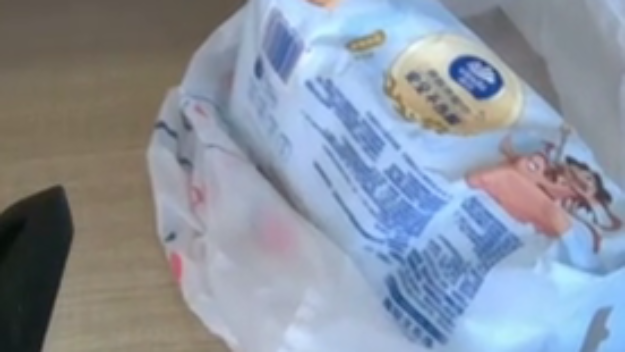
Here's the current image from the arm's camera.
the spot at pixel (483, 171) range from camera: 11.3 inches
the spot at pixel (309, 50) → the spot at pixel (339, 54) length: 0.5 inches
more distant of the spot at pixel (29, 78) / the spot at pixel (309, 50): the spot at pixel (29, 78)
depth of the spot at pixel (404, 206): 12.0 inches
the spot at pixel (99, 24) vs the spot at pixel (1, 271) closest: the spot at pixel (1, 271)
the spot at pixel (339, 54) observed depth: 12.8 inches
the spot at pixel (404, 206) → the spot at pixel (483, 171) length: 1.4 inches
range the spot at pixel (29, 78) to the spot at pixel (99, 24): 2.2 inches
